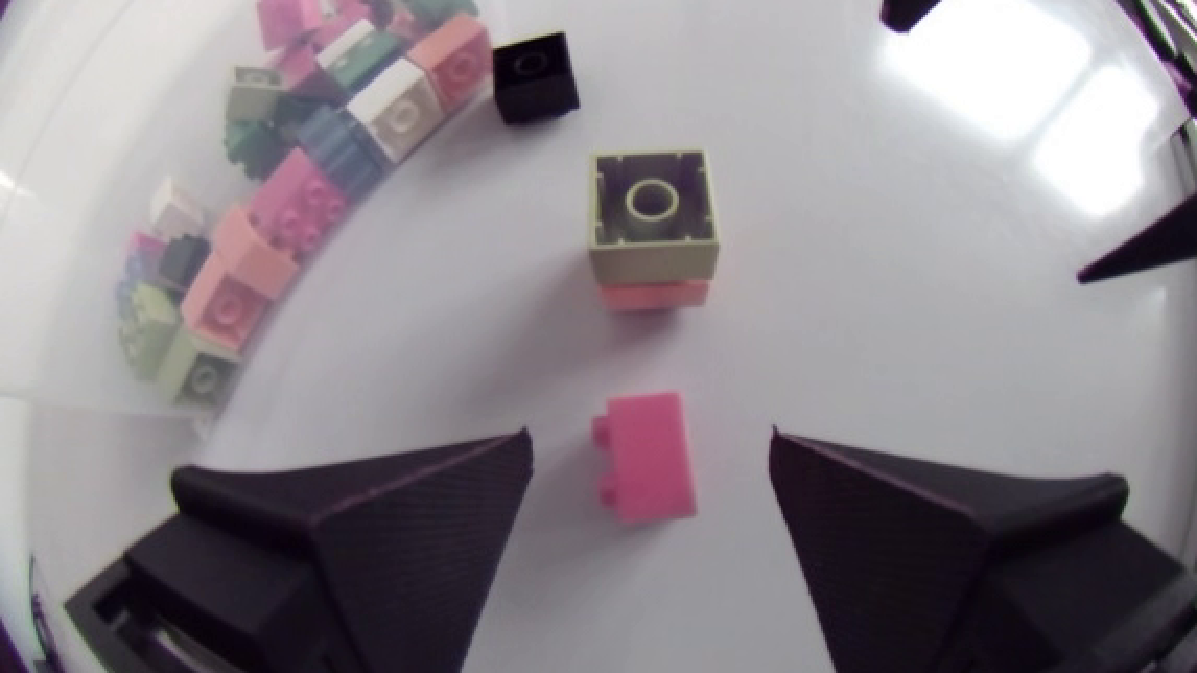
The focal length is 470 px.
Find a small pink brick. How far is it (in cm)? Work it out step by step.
Pixel: (679, 293)
Opposite edges: (603, 300), (707, 293)
Apparent span = sqrt((707 - 603)**2 + (300 - 293)**2) = 104 px
Physical span ~ 3.1 cm
Depth = focal length * physical span / apparent span = 470 * 3.1 / 104 = 14.0 cm
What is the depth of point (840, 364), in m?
0.148
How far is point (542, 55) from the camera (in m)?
0.166
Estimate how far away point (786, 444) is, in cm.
9.8
